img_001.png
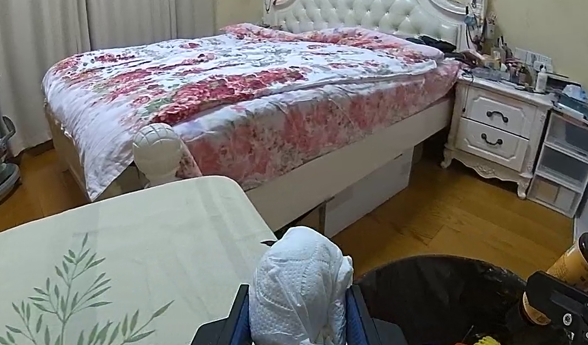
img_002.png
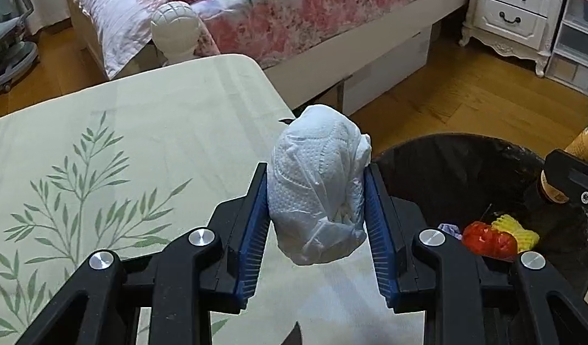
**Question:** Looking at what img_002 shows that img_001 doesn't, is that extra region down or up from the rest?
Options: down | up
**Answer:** down

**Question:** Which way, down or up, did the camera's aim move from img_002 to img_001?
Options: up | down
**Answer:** up

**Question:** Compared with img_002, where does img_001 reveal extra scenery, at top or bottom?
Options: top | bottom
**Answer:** top

